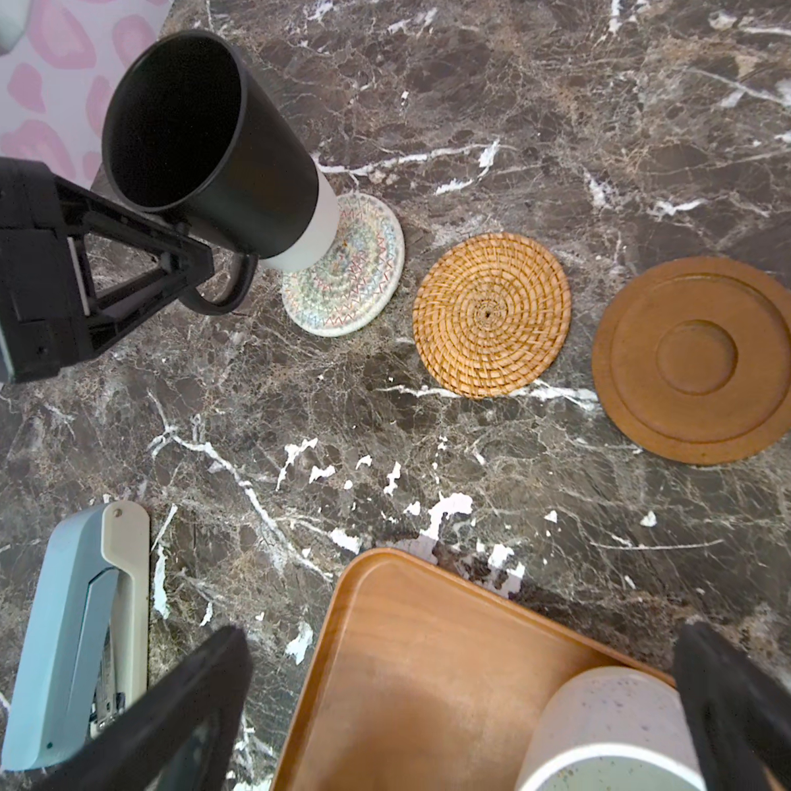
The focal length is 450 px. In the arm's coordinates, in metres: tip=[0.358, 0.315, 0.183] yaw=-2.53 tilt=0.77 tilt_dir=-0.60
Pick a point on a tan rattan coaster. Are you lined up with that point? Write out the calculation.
Tan rattan coaster: pixel (491, 314)
Spot straight below the gripper: (552, 564)
Gap right in the image: about -0.030 m
Gap up in the image: about 0.145 m
Image right, in the arm's axes = (cos(yaw), sin(yaw)) = (cos(-2.53), sin(-2.53)) = (-0.819, -0.574)
Image up, in the arm's axes = (-sin(yaw), cos(yaw)) = (0.574, -0.819)
Move = gap right * image right + gap up * image up = -0.030 * (-0.819, -0.574) + 0.145 * (0.574, -0.819) = (0.108, -0.102) m
Target = tip + move = (0.358, 0.315) + (0.108, -0.102) = (0.466, 0.213) m
Length of the move = sqrt(0.108^2 + (-0.102)^2) = 0.149 m
Lined up (within 0.02 m)? 0.149 >= 0.02, so no
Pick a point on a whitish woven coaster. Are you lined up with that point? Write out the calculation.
Whitish woven coaster: pixel (357, 289)
Spot straight below the gripper: (552, 564)
Gap right in the image: about -0.129 m
Gap up in the image: about 0.175 m
Image right, in the arm's axes = (cos(yaw), sin(yaw)) = (cos(-2.53), sin(-2.53)) = (-0.819, -0.574)
Image up, in the arm's axes = (-sin(yaw), cos(yaw)) = (0.574, -0.819)
Move = gap right * image right + gap up * image up = -0.129 * (-0.819, -0.574) + 0.175 * (0.574, -0.819) = (0.206, -0.069) m
Target = tip + move = (0.358, 0.315) + (0.206, -0.069) = (0.564, 0.246) m
Length of the move = sqrt(0.206^2 + (-0.069)^2) = 0.217 m
Lined up (within 0.02 m)? 0.217 >= 0.02, so no
